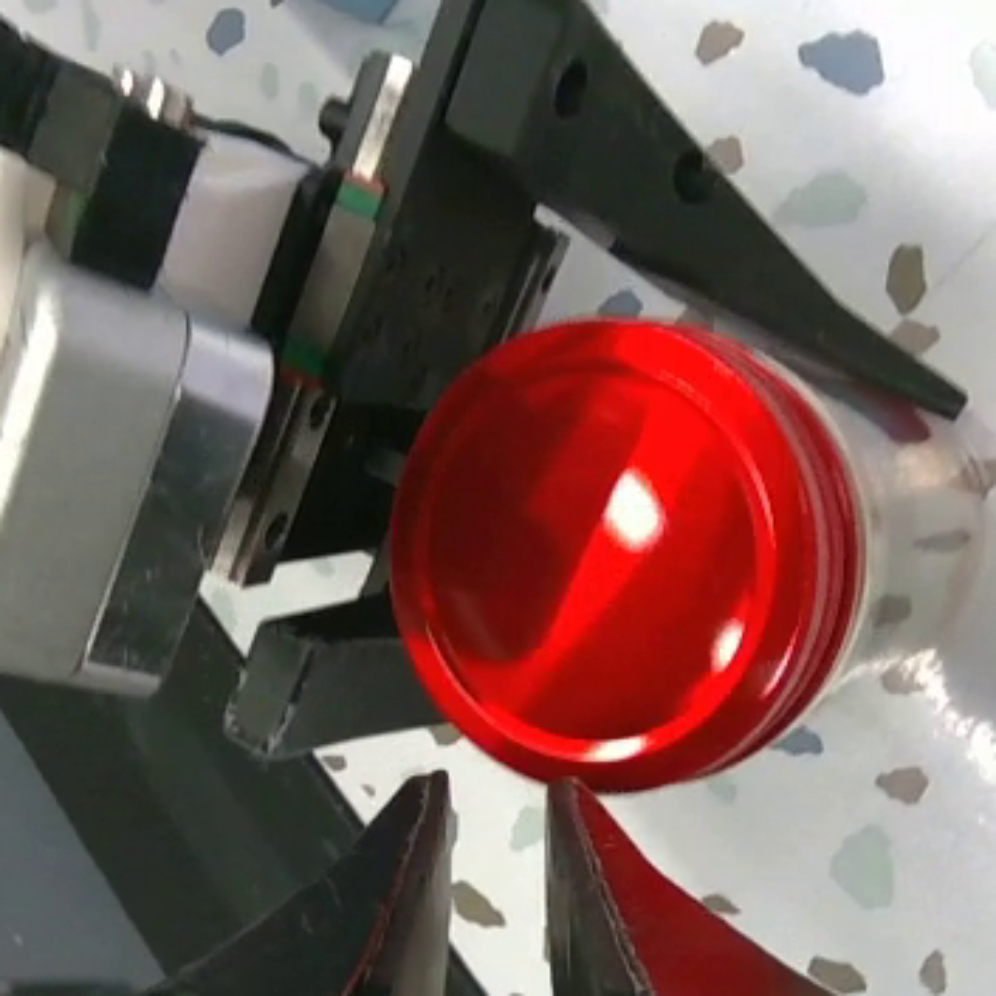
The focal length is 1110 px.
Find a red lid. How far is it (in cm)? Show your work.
Position in the image: (624, 548)
Edge pixels: (623, 323), (623, 788)
Span in the image = 788 - 323 = 465 px
Physical span: about 6.0 cm
Depth = focal length * physical span / span in the image = 1110 * 6.0 / 465 = 14.3 cm
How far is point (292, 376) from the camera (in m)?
0.163
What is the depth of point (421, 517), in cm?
15.6
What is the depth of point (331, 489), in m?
0.190
